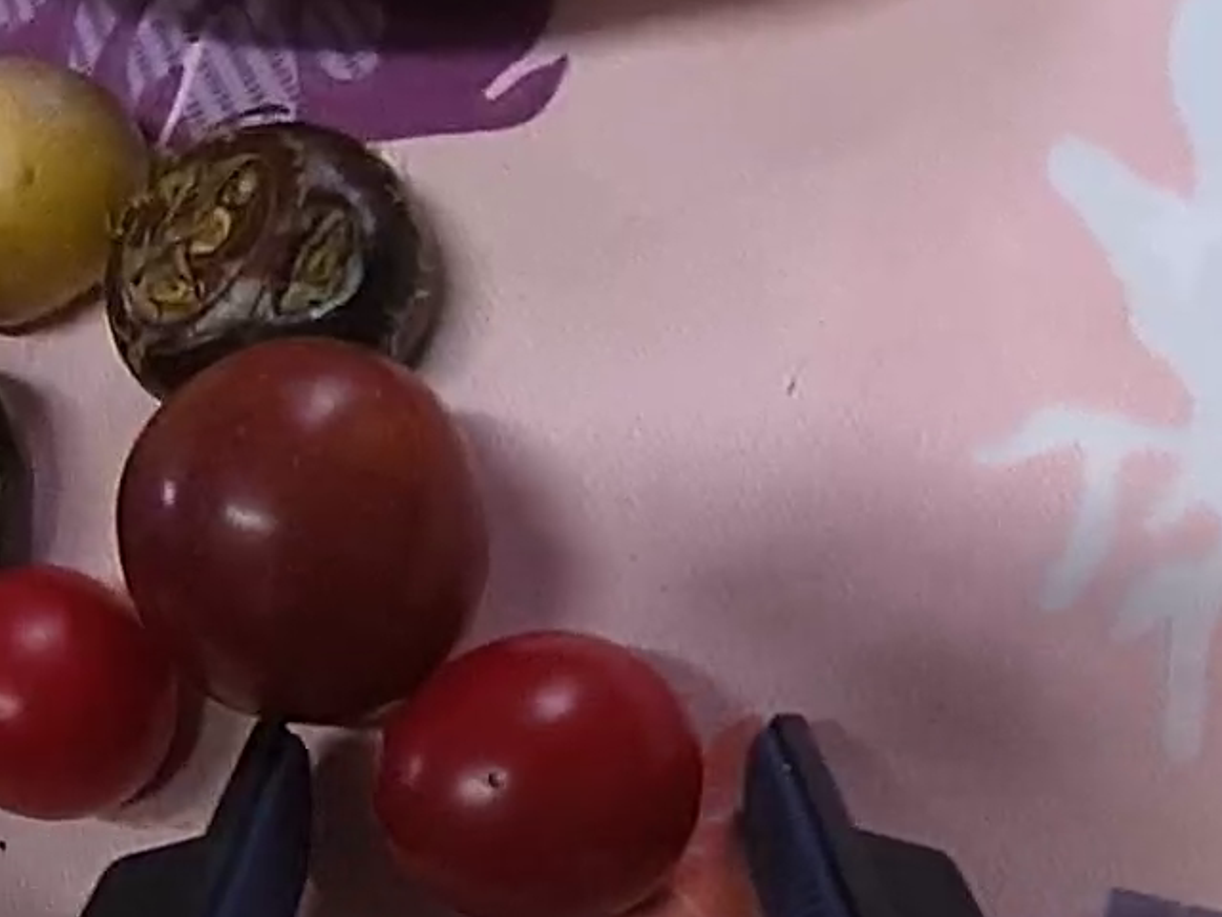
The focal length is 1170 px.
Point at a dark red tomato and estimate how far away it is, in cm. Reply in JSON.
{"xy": [302, 522], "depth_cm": 10.6}
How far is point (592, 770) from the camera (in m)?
0.104
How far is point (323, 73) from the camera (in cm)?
16.9
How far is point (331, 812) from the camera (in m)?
0.127
